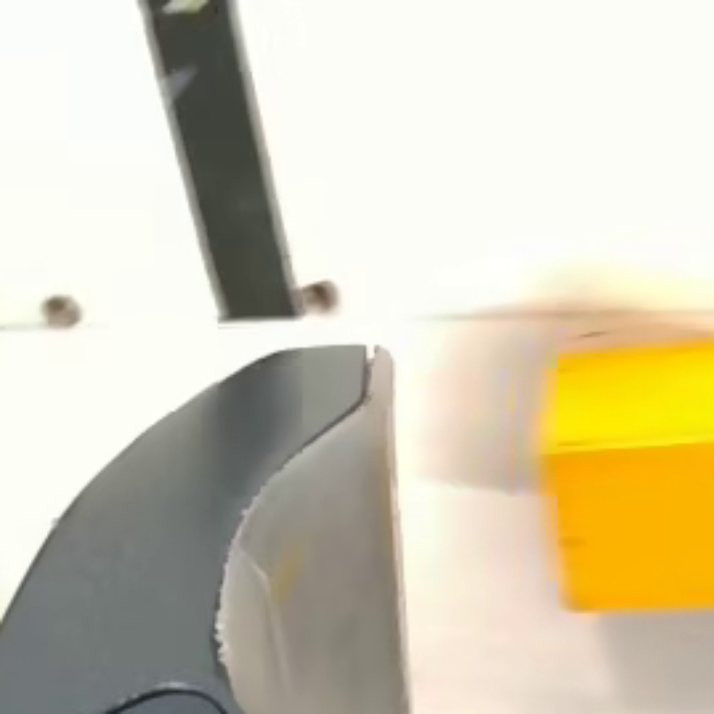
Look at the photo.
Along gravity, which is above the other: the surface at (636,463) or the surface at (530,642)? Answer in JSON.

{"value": "surface at (636,463)"}

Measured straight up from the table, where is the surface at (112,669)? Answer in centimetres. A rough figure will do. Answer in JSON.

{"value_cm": 15}

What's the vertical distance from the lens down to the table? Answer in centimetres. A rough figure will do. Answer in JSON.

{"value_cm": 20}

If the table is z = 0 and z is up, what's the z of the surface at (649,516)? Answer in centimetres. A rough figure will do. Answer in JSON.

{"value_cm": 4}

